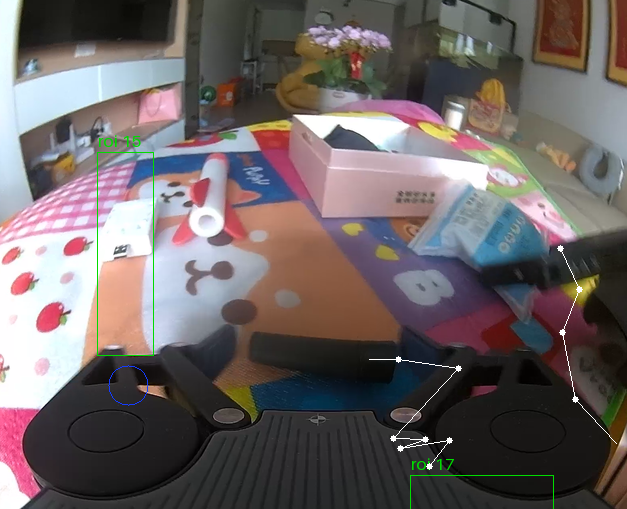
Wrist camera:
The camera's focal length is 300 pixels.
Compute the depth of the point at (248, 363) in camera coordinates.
0.150m, roughly.

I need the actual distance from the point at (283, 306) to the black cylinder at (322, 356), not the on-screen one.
That's roughly 0.061m.

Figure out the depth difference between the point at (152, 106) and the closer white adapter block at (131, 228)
It's 1.552m farther away.

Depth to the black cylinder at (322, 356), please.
About 0.134m.

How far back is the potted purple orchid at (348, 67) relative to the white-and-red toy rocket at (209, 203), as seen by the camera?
About 0.935m.

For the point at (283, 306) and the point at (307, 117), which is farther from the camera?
The point at (307, 117) is farther.

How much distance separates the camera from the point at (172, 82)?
1.768m or so.

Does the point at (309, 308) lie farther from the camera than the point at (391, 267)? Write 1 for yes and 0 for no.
0

